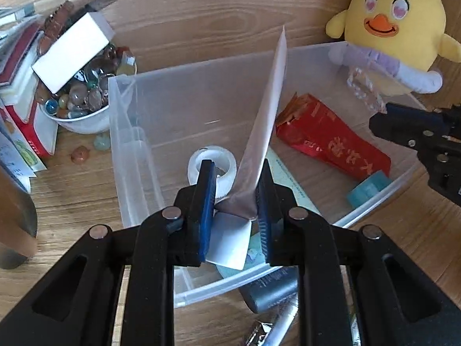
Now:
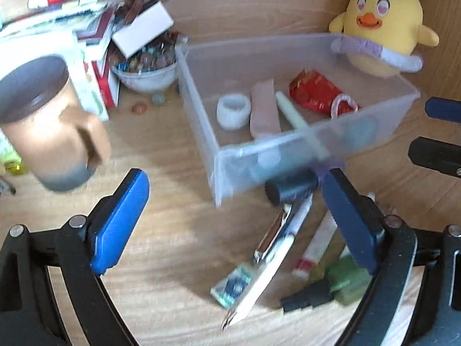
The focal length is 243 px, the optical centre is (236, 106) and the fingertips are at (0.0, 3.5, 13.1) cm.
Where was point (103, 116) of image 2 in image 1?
[37, 168]
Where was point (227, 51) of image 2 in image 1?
[185, 79]
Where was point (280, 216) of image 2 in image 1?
[257, 335]
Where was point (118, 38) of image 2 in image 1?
[39, 69]
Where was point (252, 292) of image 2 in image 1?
out of view
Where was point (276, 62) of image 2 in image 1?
[257, 87]
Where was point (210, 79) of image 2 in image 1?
[166, 118]
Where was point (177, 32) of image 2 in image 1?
[124, 47]
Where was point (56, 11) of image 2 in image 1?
out of view
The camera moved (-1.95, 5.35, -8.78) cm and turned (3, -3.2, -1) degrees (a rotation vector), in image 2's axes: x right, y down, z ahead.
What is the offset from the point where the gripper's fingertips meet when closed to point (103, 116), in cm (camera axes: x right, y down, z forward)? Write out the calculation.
Match in image 1: (37, 168)
Lens distortion: too large to triangulate
Depth ~ 27.1 cm
Right of the camera ~ -16.7 cm
Down from the camera ~ 1.2 cm
From the fingertips = (right, down, depth) - fingertips = (-16.7, 1.2, 27.1) - (0.0, 3.5, 13.1) = (-16.7, -2.3, 14.0) cm
Between the fingers? no
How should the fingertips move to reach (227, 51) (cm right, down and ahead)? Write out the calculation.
Match in image 1: (185, 79)
Lens distortion: small
With the camera's turn undone = (185, 79) rotated by (-3, 3.2, 1) degrees = (200, 91)
Disparity in y = 91 - 51 = 40 px
Pixels from centre = 91 - 106 = -15 px
Depth = (focal length * move down - pixels from centre * move ahead) / disparity = (243 * 5.35 - (-15) * (-8.78)) / 40 = (1300.05 - 131.7) / 40 = 1168.35 / 40 = 29.2 cm
Right of the camera ~ -1.1 cm
Down from the camera ~ -6.8 cm
From the fingertips = (right, down, depth) - fingertips = (-1.1, -6.8, 29.2) - (0.0, 3.5, 13.1) = (-1.1, -10.3, 16.1) cm
Between the fingers? no
